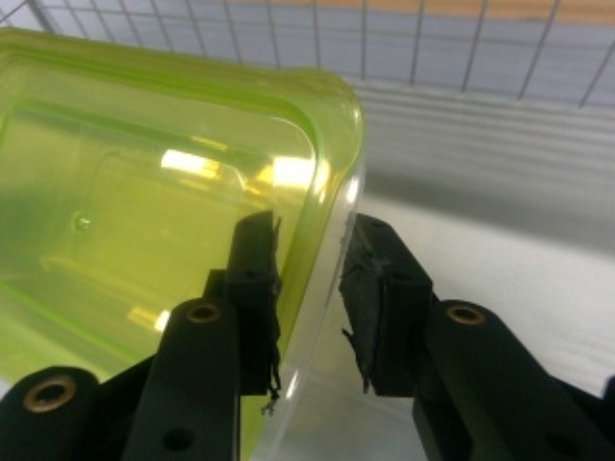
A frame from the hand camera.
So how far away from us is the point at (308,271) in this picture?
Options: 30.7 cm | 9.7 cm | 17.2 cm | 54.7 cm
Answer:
9.7 cm
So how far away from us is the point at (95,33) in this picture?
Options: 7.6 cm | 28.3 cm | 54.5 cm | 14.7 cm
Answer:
28.3 cm
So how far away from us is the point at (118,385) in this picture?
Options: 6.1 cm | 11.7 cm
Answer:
6.1 cm
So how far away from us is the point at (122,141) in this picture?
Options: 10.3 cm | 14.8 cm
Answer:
14.8 cm
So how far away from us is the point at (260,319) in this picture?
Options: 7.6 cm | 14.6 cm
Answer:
7.6 cm
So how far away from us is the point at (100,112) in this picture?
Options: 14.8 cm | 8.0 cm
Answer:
14.8 cm
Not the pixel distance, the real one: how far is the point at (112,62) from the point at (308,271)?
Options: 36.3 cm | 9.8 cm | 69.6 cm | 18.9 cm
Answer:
9.8 cm
